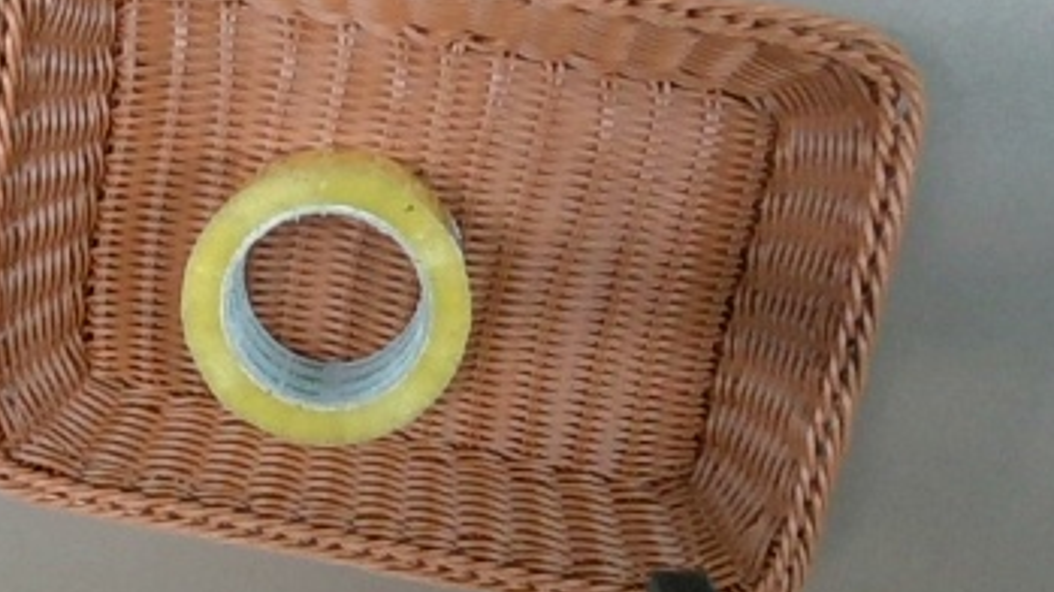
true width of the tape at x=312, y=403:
11.1 centimetres
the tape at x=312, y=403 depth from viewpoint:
46.3 centimetres
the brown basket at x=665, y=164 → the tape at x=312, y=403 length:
17.5 centimetres
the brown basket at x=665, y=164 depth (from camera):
48.7 centimetres
